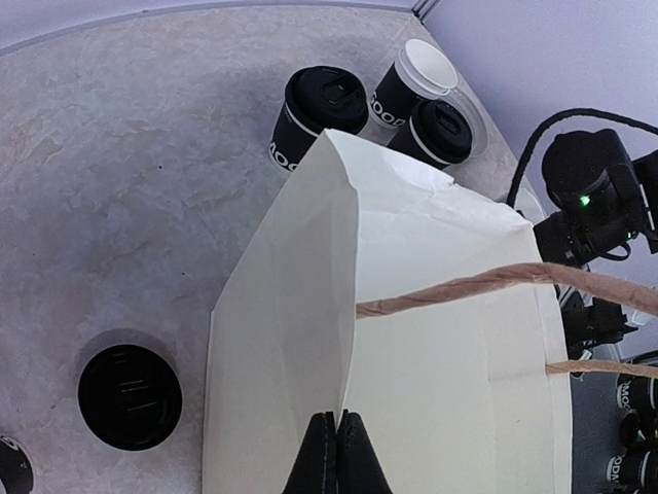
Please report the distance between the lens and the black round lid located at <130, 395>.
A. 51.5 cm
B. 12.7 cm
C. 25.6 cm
C. 25.6 cm

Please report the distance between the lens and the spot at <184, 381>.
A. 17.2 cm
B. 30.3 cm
B. 30.3 cm

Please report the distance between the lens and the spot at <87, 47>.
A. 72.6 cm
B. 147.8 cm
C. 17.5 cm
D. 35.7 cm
D. 35.7 cm

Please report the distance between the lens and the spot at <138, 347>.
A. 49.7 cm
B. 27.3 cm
B. 27.3 cm

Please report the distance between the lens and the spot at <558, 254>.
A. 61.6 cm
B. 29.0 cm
B. 29.0 cm

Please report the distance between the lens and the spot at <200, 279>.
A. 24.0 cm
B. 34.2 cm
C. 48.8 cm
B. 34.2 cm

